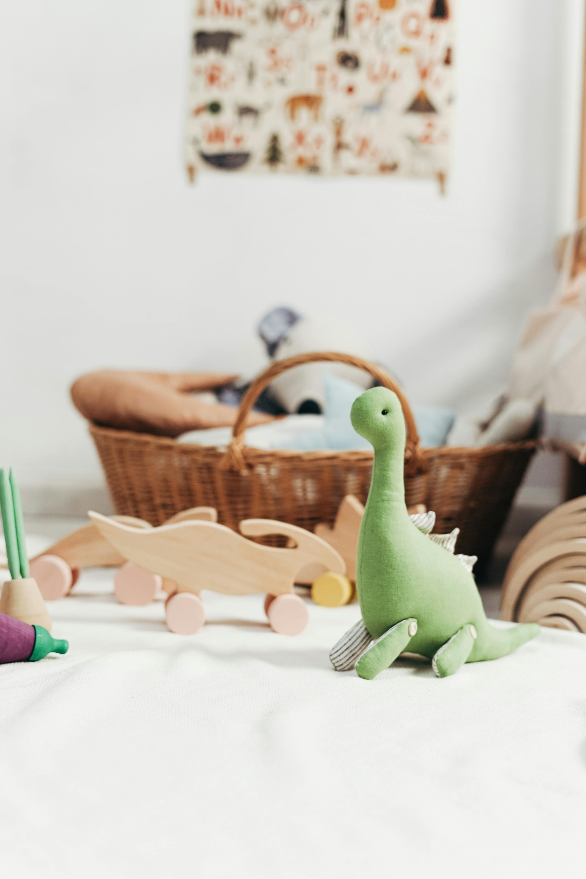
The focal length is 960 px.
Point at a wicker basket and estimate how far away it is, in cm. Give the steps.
Pixel: (311, 473)
Endpoints: (104, 466), (518, 483)
Apparent size = sqrt((518 - 104)**2 + (483 - 466)**2) = 414 px
True size ~ 52.4 cm
Distance = focal length * true size / apparent size = 960 * 52.4 / 414 = 121.5 cm
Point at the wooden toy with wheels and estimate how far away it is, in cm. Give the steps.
Pixel: (223, 565)
Endpoints: (102, 535), (341, 574)
Apparent size = sqrt((341 - 102)**2 + (574 - 535)**2) = 242 px
True size ~ 24.4 cm
Distance = focal length * true size / apparent size = 960 * 24.4 / 242 = 96.8 cm
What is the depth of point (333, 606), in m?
1.102
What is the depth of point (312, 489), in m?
1.185
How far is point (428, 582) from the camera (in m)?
0.849
